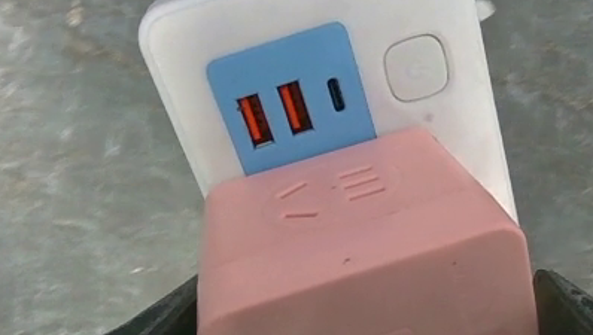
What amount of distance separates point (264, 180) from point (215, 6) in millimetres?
41

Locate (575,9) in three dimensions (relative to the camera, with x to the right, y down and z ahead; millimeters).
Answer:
(86, -49, 192)

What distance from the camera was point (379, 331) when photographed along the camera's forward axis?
11.1 centimetres

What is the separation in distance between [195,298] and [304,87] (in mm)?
55

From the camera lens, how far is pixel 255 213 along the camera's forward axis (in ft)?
0.458

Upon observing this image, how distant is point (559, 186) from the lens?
21.0 centimetres

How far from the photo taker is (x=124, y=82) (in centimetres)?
18.2

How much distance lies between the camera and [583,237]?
0.218m

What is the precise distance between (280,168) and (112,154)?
0.181ft

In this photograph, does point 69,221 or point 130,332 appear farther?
point 69,221

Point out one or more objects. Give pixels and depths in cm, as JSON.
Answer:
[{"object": "pink cube plug", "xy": [362, 326], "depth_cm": 11.0}, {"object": "white socket strip", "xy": [340, 15], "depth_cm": 15.2}]

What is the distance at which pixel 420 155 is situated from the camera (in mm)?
143

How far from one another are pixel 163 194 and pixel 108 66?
38mm

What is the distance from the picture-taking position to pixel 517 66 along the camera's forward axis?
0.640 feet

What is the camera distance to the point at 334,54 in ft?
0.499

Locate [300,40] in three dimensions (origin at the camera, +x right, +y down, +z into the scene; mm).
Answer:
(1, -29, 151)

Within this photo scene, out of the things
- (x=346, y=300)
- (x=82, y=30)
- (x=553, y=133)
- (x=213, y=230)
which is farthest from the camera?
(x=553, y=133)

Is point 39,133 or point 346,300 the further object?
point 39,133
